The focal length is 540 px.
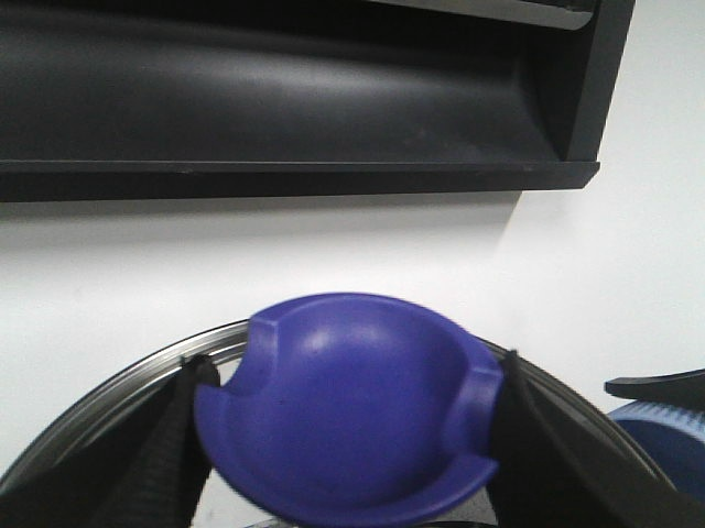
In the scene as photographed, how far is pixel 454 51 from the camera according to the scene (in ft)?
1.375

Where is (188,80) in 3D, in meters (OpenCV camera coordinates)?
(-0.100, -0.097, 0.330)

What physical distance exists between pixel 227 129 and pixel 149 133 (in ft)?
0.150

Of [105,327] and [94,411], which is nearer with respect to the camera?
[94,411]

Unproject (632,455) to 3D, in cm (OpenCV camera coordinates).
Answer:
(7.9, 6.1, 15.4)

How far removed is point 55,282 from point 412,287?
0.283 metres

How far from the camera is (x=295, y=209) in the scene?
0.420 metres

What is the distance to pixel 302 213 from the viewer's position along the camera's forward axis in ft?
1.392

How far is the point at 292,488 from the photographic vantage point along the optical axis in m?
0.087

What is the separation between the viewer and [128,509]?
0.063 metres

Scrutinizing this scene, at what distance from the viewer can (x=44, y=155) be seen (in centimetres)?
28.8

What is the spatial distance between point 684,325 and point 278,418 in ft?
2.347

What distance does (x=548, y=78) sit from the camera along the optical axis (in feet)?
1.424

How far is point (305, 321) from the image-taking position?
0.381 feet

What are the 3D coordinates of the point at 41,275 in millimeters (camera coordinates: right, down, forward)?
(-202, 23, 353)

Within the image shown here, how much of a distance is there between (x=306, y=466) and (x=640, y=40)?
21.82 inches

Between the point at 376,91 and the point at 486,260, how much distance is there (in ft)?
0.698

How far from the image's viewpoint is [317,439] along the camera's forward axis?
0.098m

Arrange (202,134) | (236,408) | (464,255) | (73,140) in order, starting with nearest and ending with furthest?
(236,408), (73,140), (202,134), (464,255)

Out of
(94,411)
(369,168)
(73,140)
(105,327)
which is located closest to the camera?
(94,411)

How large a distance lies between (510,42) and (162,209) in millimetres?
301

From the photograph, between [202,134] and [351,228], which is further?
[351,228]

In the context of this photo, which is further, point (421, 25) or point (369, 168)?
point (421, 25)
